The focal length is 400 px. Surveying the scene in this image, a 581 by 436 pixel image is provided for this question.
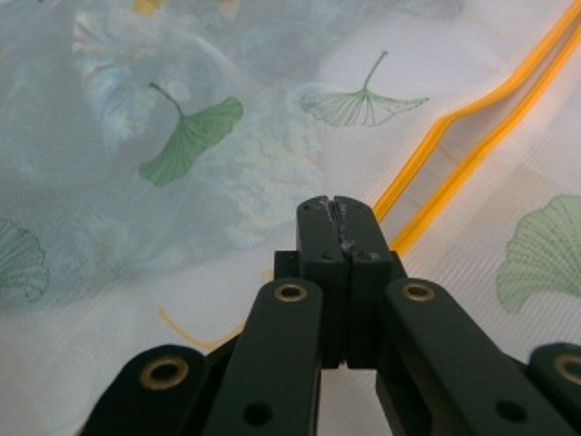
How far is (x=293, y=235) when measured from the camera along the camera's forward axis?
159 millimetres

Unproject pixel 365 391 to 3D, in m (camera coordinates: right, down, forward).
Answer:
(0.025, 0.057, 0.128)

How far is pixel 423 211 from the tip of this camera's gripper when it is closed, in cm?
5.9

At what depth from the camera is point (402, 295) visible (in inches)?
2.80

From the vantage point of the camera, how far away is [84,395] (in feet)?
0.50

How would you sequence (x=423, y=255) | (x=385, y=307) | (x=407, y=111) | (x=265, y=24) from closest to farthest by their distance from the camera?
(x=385, y=307)
(x=423, y=255)
(x=407, y=111)
(x=265, y=24)

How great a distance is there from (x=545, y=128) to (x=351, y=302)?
14.1cm

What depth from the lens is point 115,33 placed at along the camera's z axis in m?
0.22

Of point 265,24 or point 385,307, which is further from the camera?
point 265,24

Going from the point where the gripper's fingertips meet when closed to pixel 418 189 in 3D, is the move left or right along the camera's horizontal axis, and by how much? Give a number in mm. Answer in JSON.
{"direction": "right", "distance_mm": 39}

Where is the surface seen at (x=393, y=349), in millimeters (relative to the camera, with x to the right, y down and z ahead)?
(19, 24, 72)

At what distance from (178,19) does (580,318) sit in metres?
0.23

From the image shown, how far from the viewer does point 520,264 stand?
13.7 centimetres

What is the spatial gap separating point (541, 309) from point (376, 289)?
86mm

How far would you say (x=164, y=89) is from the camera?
0.20m

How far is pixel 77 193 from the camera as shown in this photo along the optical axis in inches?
7.30

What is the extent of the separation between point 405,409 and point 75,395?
0.14 m

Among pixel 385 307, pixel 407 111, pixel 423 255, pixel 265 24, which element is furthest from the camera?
pixel 265 24

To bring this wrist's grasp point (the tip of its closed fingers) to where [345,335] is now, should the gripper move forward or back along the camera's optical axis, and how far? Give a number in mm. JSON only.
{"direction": "back", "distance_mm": 30}

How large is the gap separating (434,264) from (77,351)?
0.464 feet

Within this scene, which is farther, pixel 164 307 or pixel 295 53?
pixel 295 53

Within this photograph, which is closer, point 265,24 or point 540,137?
point 540,137

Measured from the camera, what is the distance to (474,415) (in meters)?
0.04

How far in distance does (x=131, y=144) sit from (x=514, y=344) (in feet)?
0.59

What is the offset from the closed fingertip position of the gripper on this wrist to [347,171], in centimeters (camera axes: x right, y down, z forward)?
(1.1, -2.6, 5.6)

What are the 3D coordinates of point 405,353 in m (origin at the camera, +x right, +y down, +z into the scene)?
(0.019, 0.022, 0.063)

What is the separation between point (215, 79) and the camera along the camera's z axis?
0.651ft
